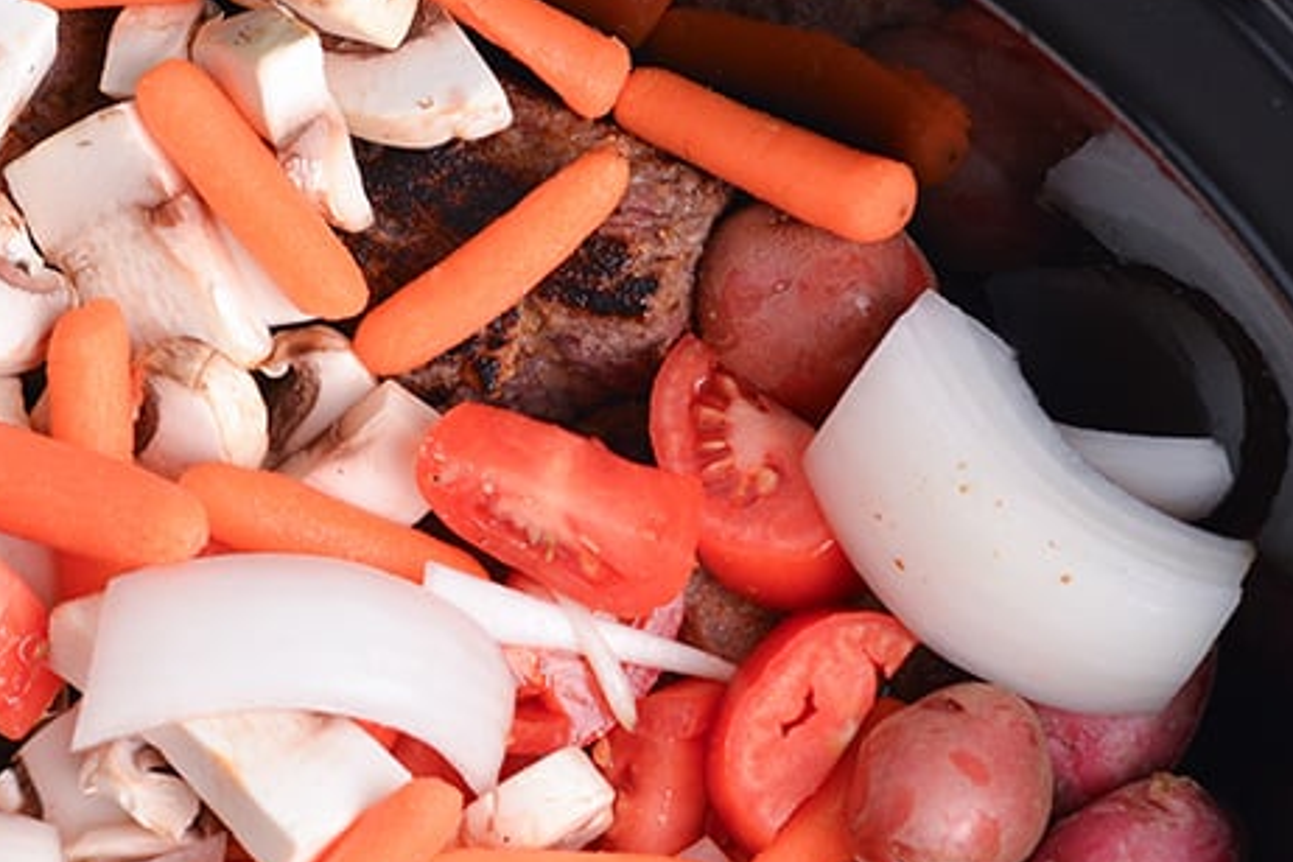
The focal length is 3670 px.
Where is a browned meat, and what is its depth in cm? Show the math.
Location: (580, 298)
Edge pixels: (368, 188), (689, 320)
Apparent span = √((689 − 368)² + (320 − 188)²) = 347 px
Physical span ≈ 5.3 cm
Distance = focal length × physical span ÷ apparent span = 3670 × 5.3 ÷ 347 = 56.1 cm
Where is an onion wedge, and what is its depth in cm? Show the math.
Location: (295, 653)
Edge pixels: (99, 631), (513, 678)
Apparent span = √((513 − 99)² + (678 − 631)²) = 417 px
Physical span ≈ 5.9 cm
Distance = focal length × physical span ÷ apparent span = 3670 × 5.9 ÷ 417 = 51.9 cm
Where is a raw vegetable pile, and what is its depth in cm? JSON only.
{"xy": [354, 687], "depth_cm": 51.7}
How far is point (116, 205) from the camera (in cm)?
54.6
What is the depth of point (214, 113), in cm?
53.6
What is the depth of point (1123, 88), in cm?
48.8
